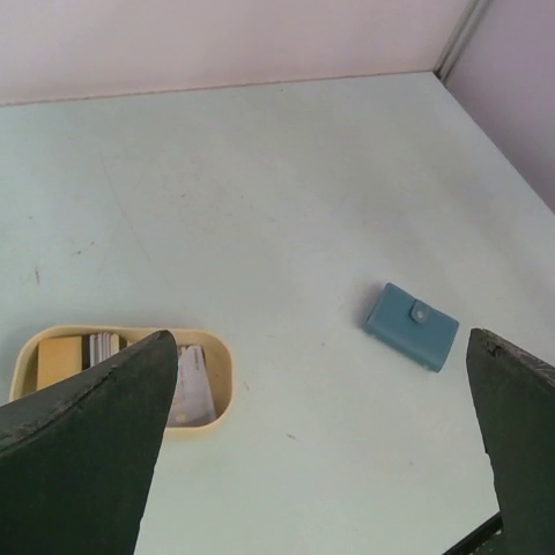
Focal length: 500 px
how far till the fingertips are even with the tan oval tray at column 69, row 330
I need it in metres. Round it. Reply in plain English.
The approach depth from the fingertips to the tan oval tray at column 69, row 330 is about 0.17 metres.

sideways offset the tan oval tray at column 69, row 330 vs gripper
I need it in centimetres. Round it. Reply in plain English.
For the fingers to line up with the tan oval tray at column 69, row 330, the hand should shift 24 centimetres to the left.

